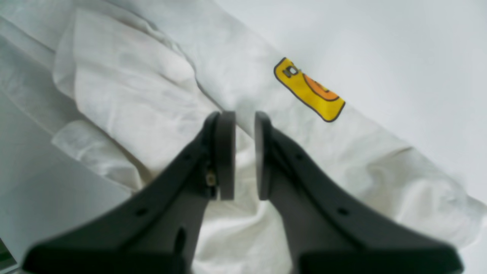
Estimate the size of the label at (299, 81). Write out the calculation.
Real span ≈ 8.0 cm
Endpoints: (277, 64), (339, 114)
Span in pixels = sqrt((339 - 277)^2 + (114 - 64)^2) = 80 px
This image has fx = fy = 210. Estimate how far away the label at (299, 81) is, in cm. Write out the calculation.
Depth = focal length * real span / span in pixels = 210 * 8.0 / 80 = 21.0 cm
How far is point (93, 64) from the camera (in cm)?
16.9
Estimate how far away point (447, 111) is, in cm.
22.5
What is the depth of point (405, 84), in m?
0.224
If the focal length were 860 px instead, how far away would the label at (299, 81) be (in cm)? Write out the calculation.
Depth = focal length * real span / span in pixels = 860 * 8.0 / 80 = 86.0 cm
